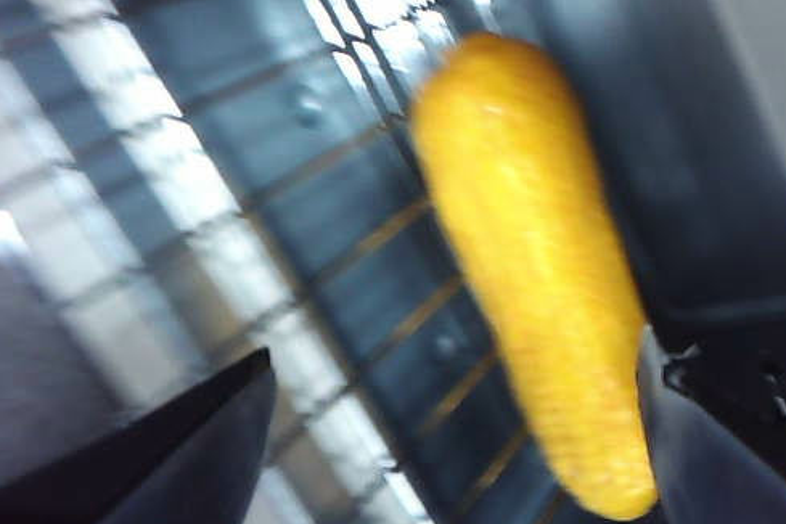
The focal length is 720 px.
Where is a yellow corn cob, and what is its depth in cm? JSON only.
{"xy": [508, 166], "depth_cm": 18.0}
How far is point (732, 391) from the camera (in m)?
0.315
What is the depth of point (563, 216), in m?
0.184
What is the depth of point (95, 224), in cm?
17.7
